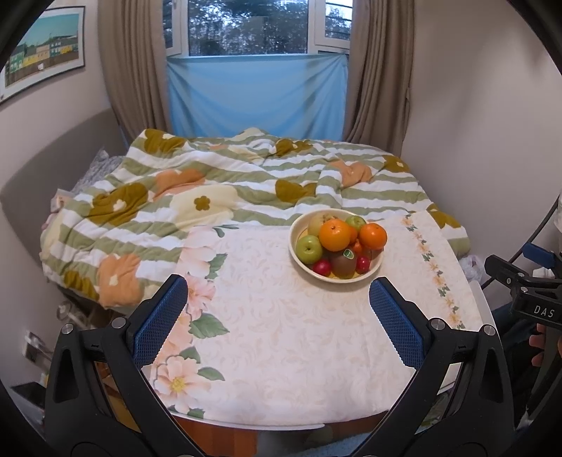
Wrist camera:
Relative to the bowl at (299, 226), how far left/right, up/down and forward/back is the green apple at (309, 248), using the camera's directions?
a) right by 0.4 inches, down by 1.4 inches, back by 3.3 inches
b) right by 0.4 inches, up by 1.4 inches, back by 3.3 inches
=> a
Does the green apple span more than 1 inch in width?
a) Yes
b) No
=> a
